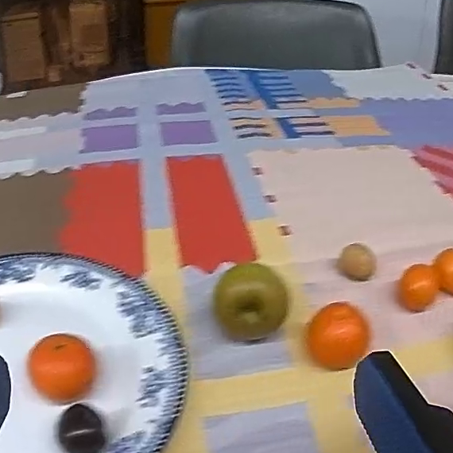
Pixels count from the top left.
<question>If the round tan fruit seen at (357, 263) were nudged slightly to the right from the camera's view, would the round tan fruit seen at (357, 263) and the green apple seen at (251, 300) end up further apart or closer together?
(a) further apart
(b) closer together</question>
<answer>(a) further apart</answer>
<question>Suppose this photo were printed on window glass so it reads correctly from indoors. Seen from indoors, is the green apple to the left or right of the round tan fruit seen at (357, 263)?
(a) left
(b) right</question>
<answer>(a) left</answer>
